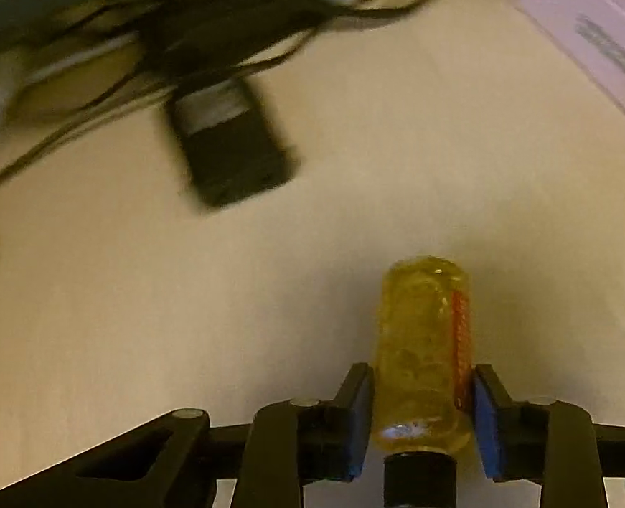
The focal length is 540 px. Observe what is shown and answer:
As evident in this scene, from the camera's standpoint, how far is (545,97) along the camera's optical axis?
25.4 cm

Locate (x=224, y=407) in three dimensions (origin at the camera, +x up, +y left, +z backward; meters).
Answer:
(-0.050, 0.030, -0.172)

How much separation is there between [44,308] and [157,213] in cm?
6.4

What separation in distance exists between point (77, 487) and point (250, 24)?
26.4 cm

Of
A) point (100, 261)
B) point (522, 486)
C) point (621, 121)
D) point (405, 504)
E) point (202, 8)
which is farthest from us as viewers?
point (202, 8)

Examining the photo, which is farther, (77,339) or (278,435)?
(77,339)

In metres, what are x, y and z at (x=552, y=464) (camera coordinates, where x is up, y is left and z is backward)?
(-0.033, -0.036, -0.073)

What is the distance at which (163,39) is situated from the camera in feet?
0.88

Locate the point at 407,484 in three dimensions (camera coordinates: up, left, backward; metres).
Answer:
(-0.055, -0.021, -0.119)

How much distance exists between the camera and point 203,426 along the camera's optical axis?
0.305ft

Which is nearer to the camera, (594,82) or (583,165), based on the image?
(583,165)

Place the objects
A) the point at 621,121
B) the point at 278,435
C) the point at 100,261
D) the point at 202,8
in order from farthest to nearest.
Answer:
the point at 202,8 → the point at 621,121 → the point at 100,261 → the point at 278,435

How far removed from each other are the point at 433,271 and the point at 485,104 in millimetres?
138

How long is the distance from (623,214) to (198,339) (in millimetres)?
179

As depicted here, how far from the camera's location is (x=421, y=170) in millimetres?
228

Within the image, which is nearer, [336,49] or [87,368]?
[87,368]

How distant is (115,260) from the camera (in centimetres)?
21.6

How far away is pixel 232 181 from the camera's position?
22.2 cm

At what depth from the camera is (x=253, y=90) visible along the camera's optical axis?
25.4cm

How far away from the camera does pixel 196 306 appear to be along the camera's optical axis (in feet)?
0.65

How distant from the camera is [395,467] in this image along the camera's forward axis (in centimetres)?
12.4

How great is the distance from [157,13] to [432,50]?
0.534ft

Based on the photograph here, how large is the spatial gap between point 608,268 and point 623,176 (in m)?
0.06
